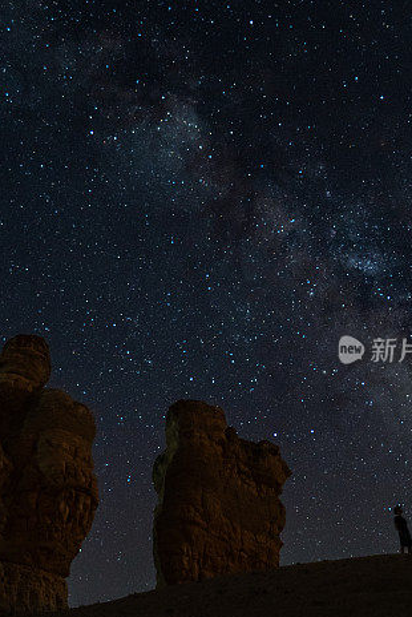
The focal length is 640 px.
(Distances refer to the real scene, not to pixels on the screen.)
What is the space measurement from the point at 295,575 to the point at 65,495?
1269 centimetres

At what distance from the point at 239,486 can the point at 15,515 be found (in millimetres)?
10276

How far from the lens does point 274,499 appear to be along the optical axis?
30.2m

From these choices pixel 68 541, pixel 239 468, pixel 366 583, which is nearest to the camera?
pixel 366 583

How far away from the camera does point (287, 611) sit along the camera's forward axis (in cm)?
1168

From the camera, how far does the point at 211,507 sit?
90.7 feet

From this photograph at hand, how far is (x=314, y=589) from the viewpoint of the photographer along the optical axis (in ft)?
43.4

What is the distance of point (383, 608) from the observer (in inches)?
432

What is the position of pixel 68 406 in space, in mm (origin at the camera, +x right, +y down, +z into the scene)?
(-5901, 4266, 27167)

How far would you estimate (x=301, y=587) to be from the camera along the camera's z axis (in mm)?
13623

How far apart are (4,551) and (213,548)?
8745 mm

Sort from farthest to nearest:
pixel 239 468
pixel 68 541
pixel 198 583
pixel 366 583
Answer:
pixel 239 468
pixel 68 541
pixel 198 583
pixel 366 583

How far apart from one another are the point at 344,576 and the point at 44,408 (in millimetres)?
16053

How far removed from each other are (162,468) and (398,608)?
768 inches

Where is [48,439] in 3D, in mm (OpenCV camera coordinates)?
(-6336, 5334, 25379)

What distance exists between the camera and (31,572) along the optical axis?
23.5 m

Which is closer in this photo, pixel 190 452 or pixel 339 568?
pixel 339 568

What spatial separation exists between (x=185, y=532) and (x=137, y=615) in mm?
14398

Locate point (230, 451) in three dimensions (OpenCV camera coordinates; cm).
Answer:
(116, 684, 2998)

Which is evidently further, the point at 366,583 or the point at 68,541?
the point at 68,541

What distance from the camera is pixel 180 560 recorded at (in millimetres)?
25807

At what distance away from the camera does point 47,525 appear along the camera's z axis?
24.4 metres
